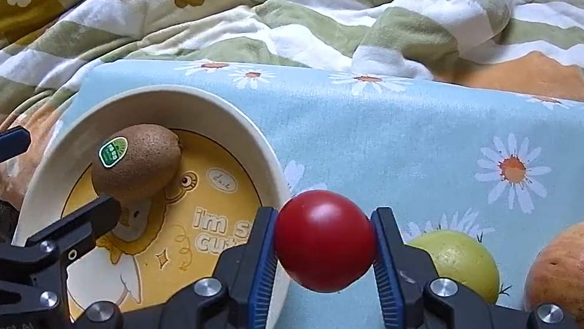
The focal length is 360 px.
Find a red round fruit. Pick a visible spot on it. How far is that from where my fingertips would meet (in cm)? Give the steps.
Where the fingertips would meet: at (324, 228), depth: about 12.9 cm
Red round fruit: at (325, 240), depth: about 9.8 cm
Ahead = object depth - fingertip depth = 9.8 - 12.9 = -3.1 cm
Right of the fingertips: about 0.0 cm
Down from the fingertips: about -0.5 cm
Total distance = sqrt(ahead^2 + right^2 + down^2) = sqrt((-3.1)^2 + 0.0^2 + (-0.5)^2) = 3.1 cm
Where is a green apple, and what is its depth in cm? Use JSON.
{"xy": [459, 259], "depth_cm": 14.6}
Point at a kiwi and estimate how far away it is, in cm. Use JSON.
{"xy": [139, 160], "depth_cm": 19.3}
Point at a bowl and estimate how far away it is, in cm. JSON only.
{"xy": [168, 240], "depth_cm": 20.1}
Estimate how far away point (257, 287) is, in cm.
8.2
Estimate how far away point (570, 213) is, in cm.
19.2
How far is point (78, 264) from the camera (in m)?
0.195
